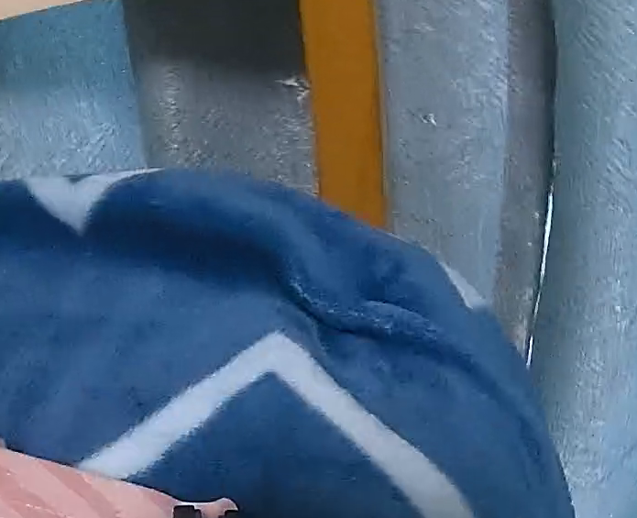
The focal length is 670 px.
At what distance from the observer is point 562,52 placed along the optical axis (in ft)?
0.860

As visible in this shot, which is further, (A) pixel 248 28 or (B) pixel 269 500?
(A) pixel 248 28

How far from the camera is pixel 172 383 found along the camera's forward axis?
19.8 cm

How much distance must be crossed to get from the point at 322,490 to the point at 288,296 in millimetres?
83

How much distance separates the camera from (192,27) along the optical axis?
296mm

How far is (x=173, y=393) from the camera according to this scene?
19.5 centimetres

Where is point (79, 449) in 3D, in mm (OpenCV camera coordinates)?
(-67, 53, 181)

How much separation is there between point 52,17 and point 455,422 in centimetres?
25.9

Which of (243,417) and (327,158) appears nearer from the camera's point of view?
(243,417)

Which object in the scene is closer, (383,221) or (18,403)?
(18,403)

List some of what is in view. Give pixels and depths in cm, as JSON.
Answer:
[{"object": "chair", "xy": [343, 60], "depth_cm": 24.2}, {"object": "blue blanket", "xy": [151, 341], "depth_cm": 21.5}]

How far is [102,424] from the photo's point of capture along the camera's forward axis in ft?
0.614

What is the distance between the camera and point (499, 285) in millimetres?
325

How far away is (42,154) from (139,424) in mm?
200

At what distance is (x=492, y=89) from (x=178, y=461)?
20.9 centimetres

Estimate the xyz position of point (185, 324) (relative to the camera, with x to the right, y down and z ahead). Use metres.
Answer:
(-0.043, 0.021, 0.222)

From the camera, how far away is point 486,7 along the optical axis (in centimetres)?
27.6

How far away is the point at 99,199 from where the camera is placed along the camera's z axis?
254 millimetres
